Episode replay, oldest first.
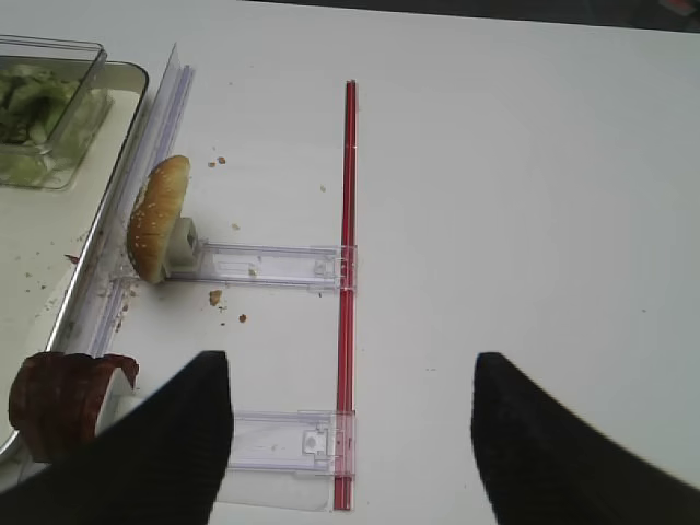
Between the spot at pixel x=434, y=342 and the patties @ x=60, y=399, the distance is 23.1 centimetres.
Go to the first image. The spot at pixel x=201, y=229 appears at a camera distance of 42.1 centimetres.
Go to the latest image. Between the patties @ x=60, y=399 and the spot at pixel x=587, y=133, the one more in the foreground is the patties @ x=60, y=399.
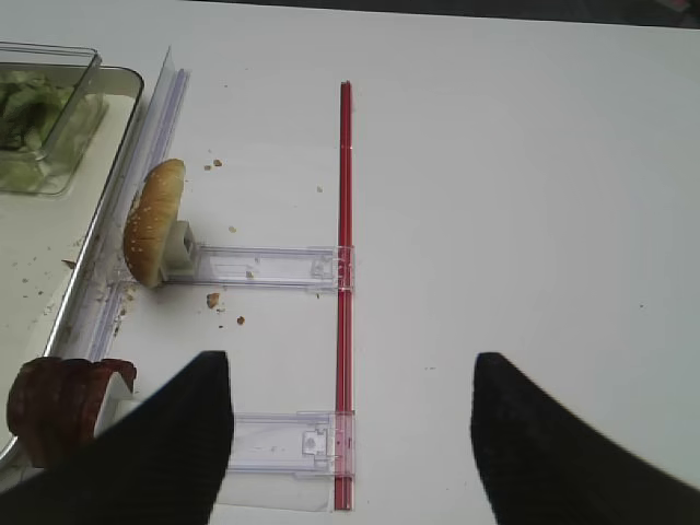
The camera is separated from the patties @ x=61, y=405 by 27.5 centimetres.
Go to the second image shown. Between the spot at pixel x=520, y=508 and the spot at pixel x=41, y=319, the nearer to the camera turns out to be the spot at pixel x=520, y=508.
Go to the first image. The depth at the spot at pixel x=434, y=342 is 37.8 centimetres.
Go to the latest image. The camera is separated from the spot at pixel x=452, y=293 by 40.3 centimetres.
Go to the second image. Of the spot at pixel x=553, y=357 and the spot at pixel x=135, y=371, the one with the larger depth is the spot at pixel x=553, y=357.
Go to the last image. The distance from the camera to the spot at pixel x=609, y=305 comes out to 40.6 centimetres.
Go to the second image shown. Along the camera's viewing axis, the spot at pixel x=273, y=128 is 50.0 centimetres out.
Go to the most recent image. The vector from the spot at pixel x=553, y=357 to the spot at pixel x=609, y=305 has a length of 6.8 centimetres.
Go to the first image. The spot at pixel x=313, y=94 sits 53.1 centimetres from the camera.
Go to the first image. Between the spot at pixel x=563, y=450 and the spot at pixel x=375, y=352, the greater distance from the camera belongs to the spot at pixel x=375, y=352.
